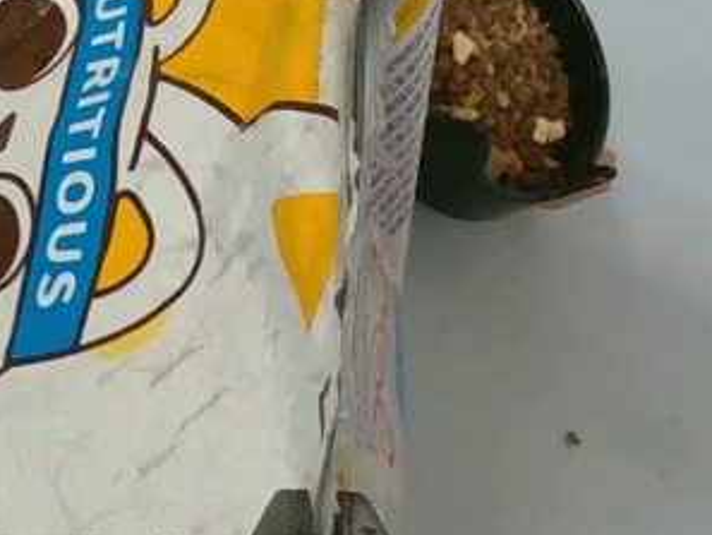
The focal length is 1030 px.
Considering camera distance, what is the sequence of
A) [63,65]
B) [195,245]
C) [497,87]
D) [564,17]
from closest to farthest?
[195,245], [63,65], [497,87], [564,17]

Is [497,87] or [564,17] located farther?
[564,17]

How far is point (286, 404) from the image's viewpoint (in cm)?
16.4

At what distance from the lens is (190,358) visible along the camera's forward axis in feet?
0.588

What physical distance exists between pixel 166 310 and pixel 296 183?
0.033 m

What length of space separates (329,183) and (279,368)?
0.103ft

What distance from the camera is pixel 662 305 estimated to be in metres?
0.594

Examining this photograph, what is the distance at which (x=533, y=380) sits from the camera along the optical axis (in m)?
0.525

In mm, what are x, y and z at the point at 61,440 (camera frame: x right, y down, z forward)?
(-55, 32, 188)

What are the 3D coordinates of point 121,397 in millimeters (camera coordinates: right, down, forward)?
(-43, 24, 184)

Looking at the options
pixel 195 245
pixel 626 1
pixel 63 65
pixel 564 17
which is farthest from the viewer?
pixel 626 1

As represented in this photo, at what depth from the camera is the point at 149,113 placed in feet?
0.652

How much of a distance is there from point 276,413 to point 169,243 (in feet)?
0.139

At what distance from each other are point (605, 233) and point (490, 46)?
0.483 ft

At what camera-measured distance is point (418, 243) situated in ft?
1.635

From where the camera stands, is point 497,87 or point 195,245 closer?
point 195,245

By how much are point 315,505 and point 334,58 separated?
0.263 ft

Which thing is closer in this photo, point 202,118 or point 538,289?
point 202,118

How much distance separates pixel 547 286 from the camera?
1.786 ft

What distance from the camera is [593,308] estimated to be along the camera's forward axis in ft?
1.844

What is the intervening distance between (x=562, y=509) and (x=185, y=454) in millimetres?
381

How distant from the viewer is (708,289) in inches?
24.47

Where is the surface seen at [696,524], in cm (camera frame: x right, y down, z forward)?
(19.3, 14.6, 57.6)
